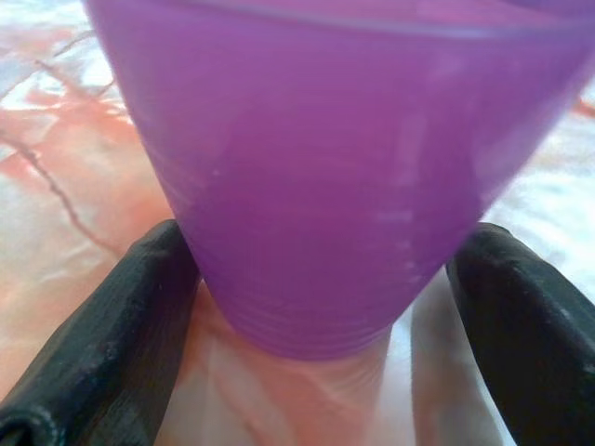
Would you say the spot at pixel [45, 352] is behind the spot at pixel [387, 333], depth-wise, from the camera's view? (yes/no) -> no
For this image, is the camera closer to the spot at pixel [39, 334] or not, when compared with the spot at pixel [294, 303]? (yes/no) -> no
the spot at pixel [147, 370] vs the spot at pixel [205, 273], which is further away -> The spot at pixel [205, 273] is the farther one.
How far from the camera would you say the spot at pixel [286, 417] is (centimeters)? -> Roughly 8.2 cm.
